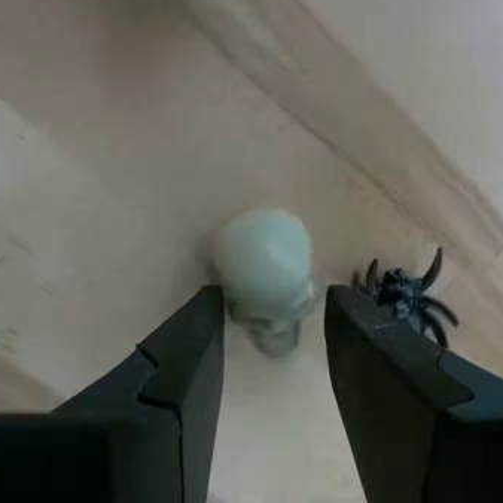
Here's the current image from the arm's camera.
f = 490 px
Prompt: Are the gripper fingertips closer than 0.6 inches to the black spider seen at (409,295)? Return a boolean.
Response: false

Prompt: Looking at the image, how far left or right of the fingertips is the pale skull seen at (267,274)?
Response: left: 0.2 inches

Prompt: in gripper frame, up/down to the pale skull seen at (267,274)?
Response: up: 0.4 inches

